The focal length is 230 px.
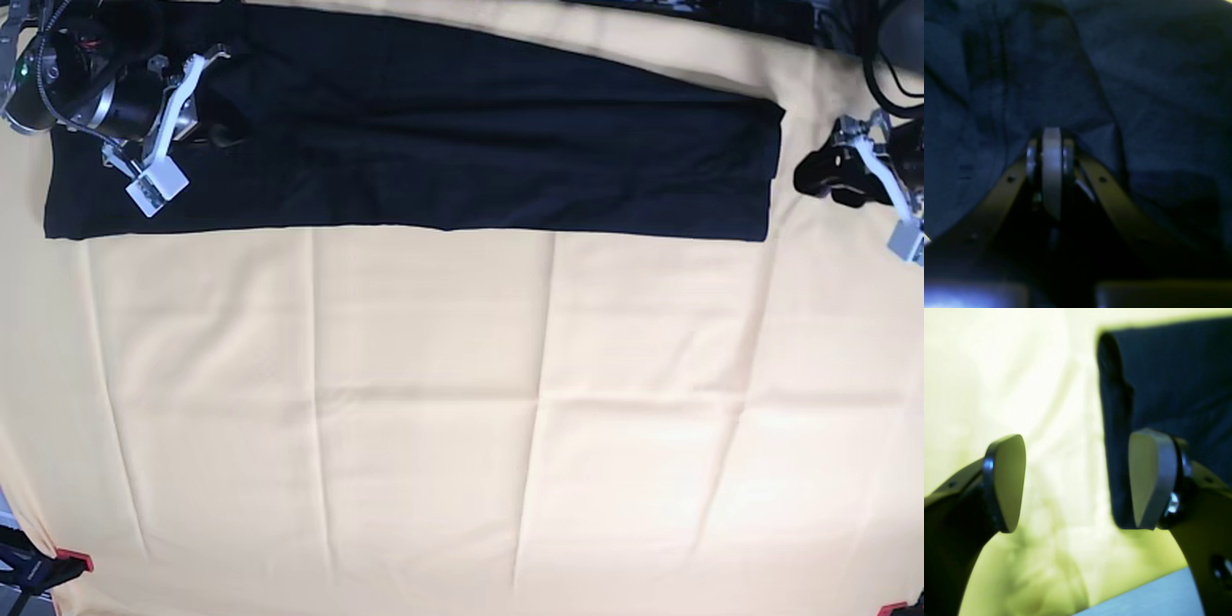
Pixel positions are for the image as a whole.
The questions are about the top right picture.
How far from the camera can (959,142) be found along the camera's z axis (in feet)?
0.510

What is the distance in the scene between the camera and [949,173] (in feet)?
0.524

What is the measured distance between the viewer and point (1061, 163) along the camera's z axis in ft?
0.306

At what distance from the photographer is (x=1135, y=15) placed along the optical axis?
12.5cm

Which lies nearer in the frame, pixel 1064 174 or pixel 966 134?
pixel 1064 174

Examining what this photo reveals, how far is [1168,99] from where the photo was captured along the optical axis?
0.417 ft

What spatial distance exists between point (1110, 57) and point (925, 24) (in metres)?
0.129

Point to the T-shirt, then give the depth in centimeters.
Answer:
(1165, 107), 12.8 centimeters

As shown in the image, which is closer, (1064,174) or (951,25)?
(1064,174)

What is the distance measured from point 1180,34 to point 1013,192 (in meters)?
0.113

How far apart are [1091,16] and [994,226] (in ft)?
0.397

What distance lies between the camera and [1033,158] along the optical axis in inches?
3.67

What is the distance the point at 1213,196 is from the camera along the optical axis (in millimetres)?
127

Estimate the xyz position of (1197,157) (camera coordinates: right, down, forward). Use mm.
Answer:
(61, 2, 127)

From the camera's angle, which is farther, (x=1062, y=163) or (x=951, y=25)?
(x=951, y=25)

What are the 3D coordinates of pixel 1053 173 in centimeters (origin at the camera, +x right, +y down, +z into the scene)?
(-1.0, 0.8, 9.3)

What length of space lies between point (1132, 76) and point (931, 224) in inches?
6.83

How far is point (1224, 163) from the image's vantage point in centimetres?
12.5
